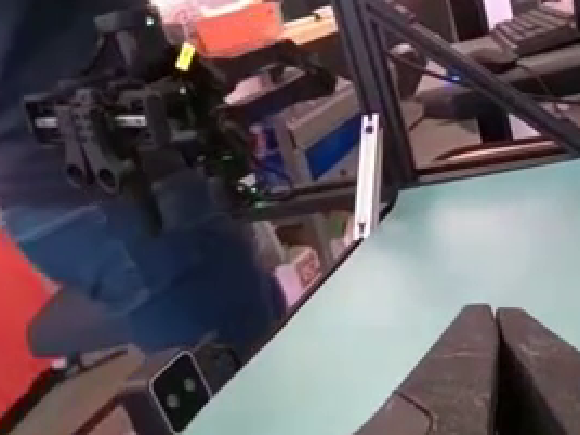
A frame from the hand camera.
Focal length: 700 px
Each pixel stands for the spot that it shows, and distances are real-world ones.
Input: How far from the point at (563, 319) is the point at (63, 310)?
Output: 1.83 meters.
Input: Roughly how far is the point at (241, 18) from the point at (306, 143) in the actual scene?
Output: 0.59 meters.
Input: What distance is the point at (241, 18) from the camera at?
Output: 3.02 meters.
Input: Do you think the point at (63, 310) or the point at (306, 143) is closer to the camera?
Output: The point at (63, 310).
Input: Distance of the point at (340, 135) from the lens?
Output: 3.47 meters.
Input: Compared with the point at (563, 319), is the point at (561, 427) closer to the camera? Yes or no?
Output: Yes.
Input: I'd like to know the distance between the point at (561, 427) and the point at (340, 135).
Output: 3.44 meters.
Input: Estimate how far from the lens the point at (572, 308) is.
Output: 0.47 meters.
